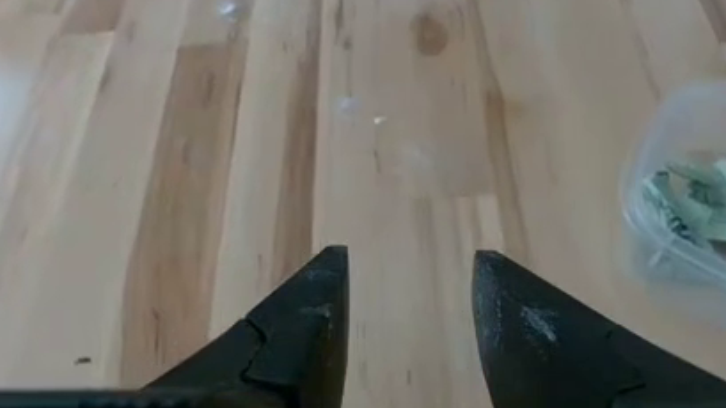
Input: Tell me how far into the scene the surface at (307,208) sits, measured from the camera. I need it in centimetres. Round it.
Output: 28
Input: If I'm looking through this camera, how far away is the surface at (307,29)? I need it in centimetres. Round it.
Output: 34
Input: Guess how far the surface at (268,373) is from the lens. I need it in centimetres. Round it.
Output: 6
